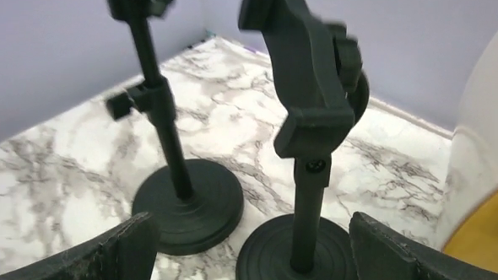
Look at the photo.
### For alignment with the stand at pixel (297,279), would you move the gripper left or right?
right

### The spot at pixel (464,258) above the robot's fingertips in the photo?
no

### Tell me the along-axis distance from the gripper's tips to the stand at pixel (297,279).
2.9 centimeters

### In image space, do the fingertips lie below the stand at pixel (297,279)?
no

